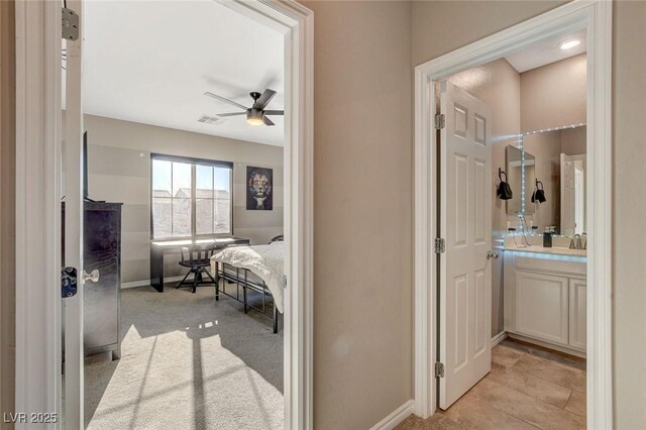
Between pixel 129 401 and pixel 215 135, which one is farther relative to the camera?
pixel 215 135

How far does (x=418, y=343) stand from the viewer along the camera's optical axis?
1953 millimetres

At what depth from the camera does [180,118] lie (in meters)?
4.89

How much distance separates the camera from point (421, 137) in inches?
75.3

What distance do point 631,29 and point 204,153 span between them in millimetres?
5827

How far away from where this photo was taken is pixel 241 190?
6.39 metres

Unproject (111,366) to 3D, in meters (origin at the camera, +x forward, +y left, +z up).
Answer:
(2.51, 1.76, -1.27)

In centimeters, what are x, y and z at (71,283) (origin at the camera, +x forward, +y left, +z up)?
(89, 74, -20)

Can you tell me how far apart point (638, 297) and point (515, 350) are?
200 centimetres

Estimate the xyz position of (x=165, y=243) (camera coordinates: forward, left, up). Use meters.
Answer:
(5.18, 2.71, -0.49)

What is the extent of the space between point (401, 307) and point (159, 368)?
2.05 meters

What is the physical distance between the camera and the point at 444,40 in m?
1.81

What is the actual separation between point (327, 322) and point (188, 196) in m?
4.97

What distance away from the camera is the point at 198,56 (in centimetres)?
292

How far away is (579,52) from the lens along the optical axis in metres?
2.87

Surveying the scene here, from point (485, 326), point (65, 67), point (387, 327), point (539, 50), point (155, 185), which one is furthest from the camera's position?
point (155, 185)

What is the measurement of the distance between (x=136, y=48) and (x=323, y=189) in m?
2.55

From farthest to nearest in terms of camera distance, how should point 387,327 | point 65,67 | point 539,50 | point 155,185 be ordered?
point 155,185, point 539,50, point 387,327, point 65,67

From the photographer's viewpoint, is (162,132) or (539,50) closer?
(539,50)

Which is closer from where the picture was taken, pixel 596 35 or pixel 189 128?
pixel 596 35

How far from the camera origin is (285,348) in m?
1.44

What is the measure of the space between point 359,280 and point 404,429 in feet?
3.23

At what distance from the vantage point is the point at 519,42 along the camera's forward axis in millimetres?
1563
